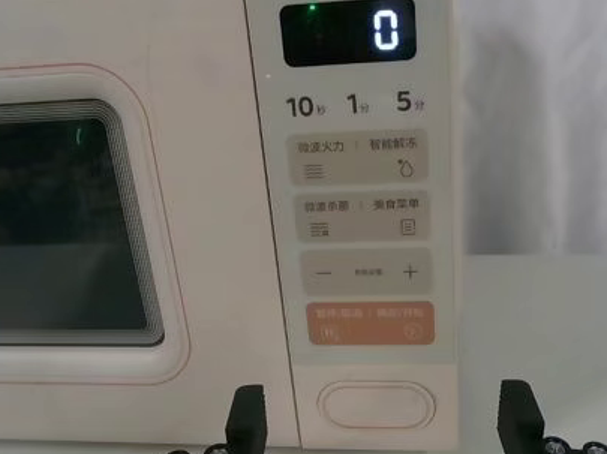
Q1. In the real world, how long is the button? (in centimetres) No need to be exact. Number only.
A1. 6

